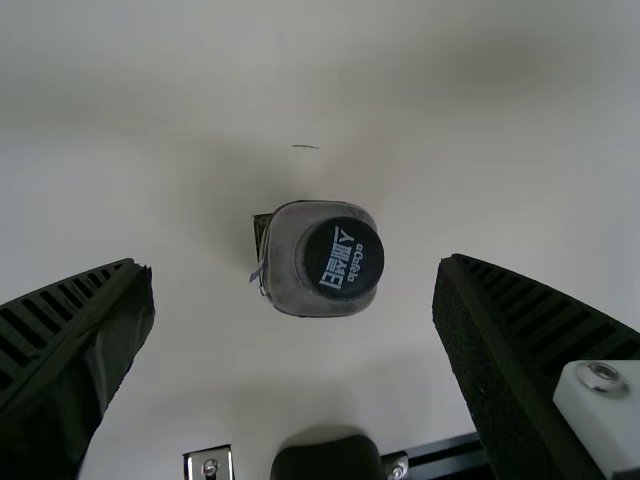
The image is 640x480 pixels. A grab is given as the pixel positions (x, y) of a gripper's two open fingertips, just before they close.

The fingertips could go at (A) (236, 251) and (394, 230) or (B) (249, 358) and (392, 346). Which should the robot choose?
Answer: A

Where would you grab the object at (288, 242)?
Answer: [[246, 274], [391, 257]]

